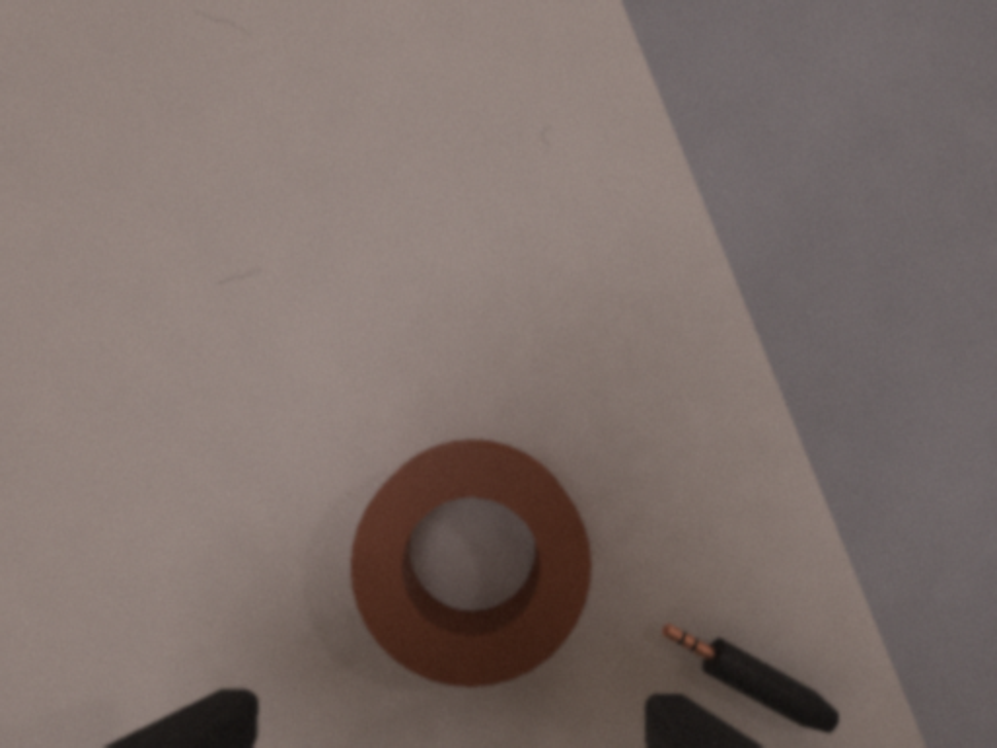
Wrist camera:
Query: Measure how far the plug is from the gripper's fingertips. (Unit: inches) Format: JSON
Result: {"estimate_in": 3.6}
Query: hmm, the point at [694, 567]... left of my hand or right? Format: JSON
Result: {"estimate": "right"}
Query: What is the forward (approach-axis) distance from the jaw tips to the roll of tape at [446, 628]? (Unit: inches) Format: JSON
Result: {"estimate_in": 1.7}
